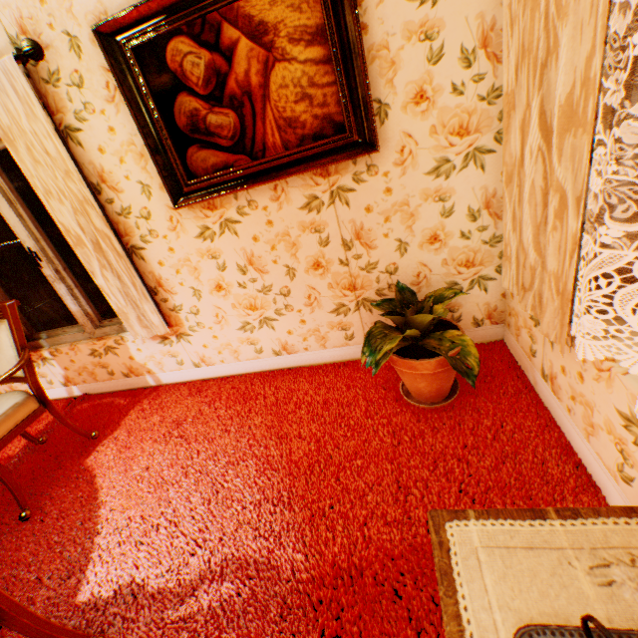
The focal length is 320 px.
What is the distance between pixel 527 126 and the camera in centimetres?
128

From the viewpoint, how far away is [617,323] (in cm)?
138

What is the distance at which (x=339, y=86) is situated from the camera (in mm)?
1737

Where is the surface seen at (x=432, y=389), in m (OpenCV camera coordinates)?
(0.69, 0.43, 1.95)

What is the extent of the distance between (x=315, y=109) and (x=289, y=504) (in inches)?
87.0

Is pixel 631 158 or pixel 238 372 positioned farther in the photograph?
pixel 238 372

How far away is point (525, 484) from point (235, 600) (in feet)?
4.69

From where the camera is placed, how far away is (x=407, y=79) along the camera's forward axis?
1718mm

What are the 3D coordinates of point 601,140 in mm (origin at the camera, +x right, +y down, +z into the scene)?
(1186, -751, 1339)

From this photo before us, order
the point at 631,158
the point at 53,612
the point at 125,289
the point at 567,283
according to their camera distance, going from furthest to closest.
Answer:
1. the point at 125,289
2. the point at 53,612
3. the point at 631,158
4. the point at 567,283

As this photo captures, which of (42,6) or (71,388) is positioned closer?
(42,6)

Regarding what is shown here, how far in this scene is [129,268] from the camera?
2424 mm

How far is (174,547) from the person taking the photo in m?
1.69

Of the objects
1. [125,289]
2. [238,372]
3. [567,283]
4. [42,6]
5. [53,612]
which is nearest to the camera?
[567,283]

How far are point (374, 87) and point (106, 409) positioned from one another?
11.3ft

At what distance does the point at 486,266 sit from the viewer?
2166 millimetres

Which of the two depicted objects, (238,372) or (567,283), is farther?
(238,372)

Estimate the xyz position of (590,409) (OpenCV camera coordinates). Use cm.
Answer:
(118, 39, 139)

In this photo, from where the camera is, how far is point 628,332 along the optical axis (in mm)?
1314

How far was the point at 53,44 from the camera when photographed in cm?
185

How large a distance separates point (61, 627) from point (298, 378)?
182 cm

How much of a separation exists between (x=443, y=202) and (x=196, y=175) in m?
1.60

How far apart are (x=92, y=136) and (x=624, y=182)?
9.62 feet
